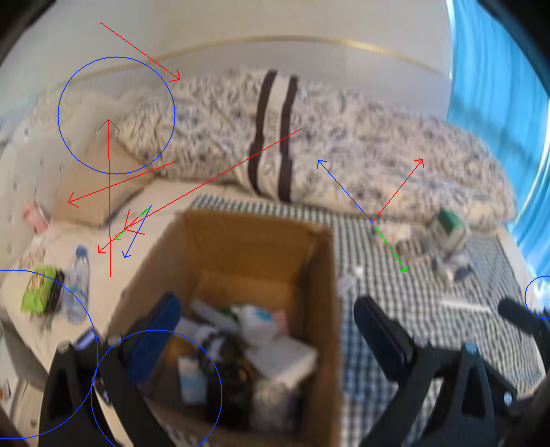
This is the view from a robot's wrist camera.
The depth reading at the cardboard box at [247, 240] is 32.4 cm.
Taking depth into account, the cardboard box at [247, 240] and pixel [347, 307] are 20.8 cm apart.
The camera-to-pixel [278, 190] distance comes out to 54.3 cm.
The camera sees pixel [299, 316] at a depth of 32.8 cm.
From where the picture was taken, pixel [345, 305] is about 34.2 cm away.
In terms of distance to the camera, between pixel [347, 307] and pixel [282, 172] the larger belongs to pixel [282, 172].
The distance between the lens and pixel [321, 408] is 14.6 cm.
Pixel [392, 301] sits 33.9 cm from the camera.
